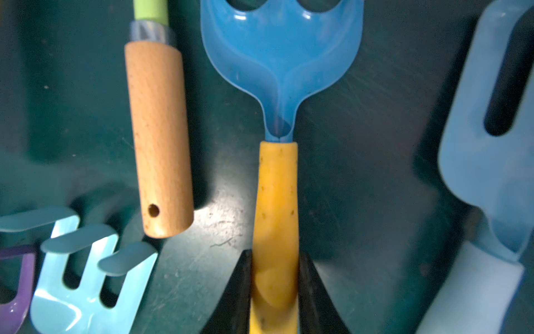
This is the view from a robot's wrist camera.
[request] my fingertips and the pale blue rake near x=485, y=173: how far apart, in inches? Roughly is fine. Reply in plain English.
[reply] Straight-line range from the fingertips to the pale blue rake near x=485, y=173: 4 in.
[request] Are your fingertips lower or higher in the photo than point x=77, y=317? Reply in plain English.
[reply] In the photo, the fingertips appear higher than point x=77, y=317.
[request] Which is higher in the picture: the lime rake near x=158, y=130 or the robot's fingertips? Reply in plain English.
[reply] The lime rake near x=158, y=130 is higher in the picture.
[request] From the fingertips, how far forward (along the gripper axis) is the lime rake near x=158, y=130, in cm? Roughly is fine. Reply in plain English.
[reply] Projected onto the approach axis, the distance from the fingertips to the lime rake near x=158, y=130 comes to 2 cm.
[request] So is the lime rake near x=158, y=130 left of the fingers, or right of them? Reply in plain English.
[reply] From the hand's current position, the lime rake near x=158, y=130 is to the left.
